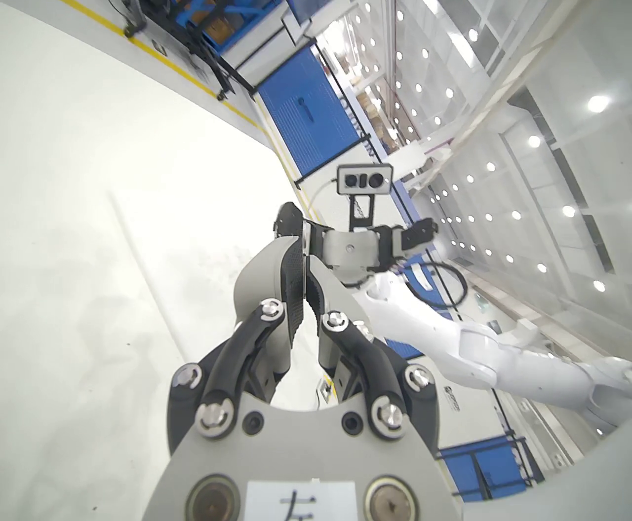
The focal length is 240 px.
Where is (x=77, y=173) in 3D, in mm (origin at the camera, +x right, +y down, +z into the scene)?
(-214, -81, 206)

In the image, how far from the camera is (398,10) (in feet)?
14.411

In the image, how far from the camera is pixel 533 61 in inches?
121.67

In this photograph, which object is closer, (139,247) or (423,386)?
(423,386)

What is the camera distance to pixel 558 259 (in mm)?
4497

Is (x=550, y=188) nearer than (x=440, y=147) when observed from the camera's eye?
Yes

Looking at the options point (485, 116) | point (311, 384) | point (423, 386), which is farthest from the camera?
point (485, 116)

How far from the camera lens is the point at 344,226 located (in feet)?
10.907

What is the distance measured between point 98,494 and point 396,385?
214mm

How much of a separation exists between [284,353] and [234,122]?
9.365ft

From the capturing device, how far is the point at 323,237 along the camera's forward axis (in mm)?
241

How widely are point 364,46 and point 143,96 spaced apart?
7046 mm

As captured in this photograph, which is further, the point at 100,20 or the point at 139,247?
the point at 100,20

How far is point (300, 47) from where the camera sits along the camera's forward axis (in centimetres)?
285.4

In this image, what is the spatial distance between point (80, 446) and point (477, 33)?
5889 millimetres

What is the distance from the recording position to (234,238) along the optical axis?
38.3cm

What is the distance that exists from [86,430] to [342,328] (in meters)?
0.198

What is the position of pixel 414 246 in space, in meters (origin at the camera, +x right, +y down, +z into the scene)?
(0.093, -0.012, 0.204)

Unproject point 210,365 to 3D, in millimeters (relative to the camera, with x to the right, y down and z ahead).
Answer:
(-34, 36, 80)

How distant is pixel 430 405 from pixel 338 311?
42mm

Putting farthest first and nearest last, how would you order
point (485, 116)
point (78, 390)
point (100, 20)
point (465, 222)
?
1. point (465, 222)
2. point (485, 116)
3. point (100, 20)
4. point (78, 390)

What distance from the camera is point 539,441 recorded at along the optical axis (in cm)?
405.0

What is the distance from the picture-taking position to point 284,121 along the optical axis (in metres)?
3.164
